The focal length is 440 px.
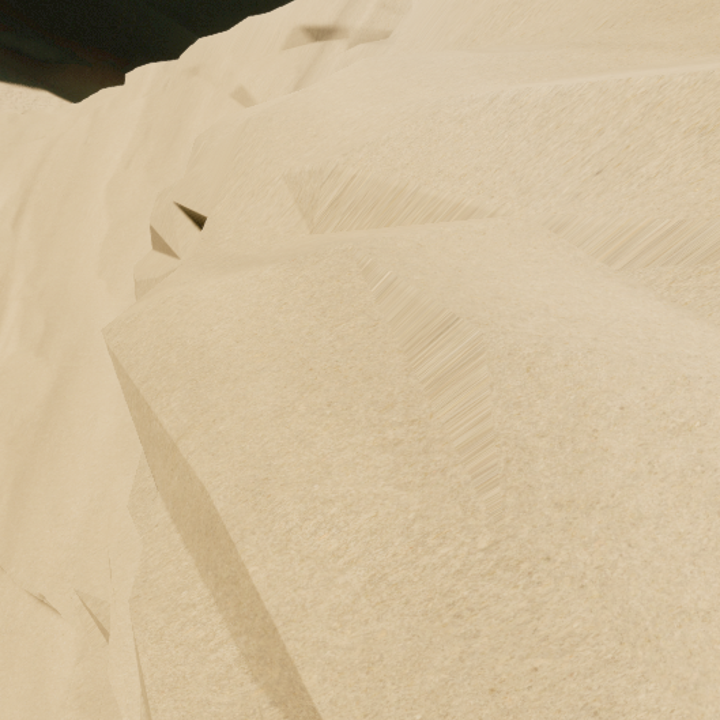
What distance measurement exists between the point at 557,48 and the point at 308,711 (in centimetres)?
338

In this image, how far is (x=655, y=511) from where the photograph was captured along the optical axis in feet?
3.09

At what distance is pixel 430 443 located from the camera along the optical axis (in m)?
1.19

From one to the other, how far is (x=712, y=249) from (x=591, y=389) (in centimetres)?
74

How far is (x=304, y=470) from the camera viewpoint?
1.31 meters

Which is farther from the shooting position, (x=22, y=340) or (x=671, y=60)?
(x=22, y=340)

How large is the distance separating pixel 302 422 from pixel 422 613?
0.63 meters

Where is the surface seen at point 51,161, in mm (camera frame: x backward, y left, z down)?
(-10790, 7334, -4756)

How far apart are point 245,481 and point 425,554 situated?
602 millimetres

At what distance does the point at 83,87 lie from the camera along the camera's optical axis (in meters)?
30.4

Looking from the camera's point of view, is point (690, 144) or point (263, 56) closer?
point (690, 144)

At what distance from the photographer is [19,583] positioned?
596 centimetres

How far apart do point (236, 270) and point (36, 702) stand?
23.5 ft

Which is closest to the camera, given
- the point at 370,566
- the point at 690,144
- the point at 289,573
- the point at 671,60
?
the point at 370,566

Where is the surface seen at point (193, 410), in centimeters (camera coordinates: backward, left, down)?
(-166, 61, 18)

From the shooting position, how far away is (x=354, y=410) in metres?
1.34

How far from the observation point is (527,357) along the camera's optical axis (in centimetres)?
112

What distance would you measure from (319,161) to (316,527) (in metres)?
1.99

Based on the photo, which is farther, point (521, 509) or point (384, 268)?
point (384, 268)

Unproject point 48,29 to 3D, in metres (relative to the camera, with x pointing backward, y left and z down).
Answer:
(-30.18, 20.82, -22.24)

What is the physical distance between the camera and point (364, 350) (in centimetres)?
145

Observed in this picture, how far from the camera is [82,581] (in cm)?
466

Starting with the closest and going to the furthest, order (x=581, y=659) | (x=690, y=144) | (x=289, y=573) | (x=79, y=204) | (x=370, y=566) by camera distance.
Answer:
(x=581, y=659) → (x=370, y=566) → (x=289, y=573) → (x=690, y=144) → (x=79, y=204)
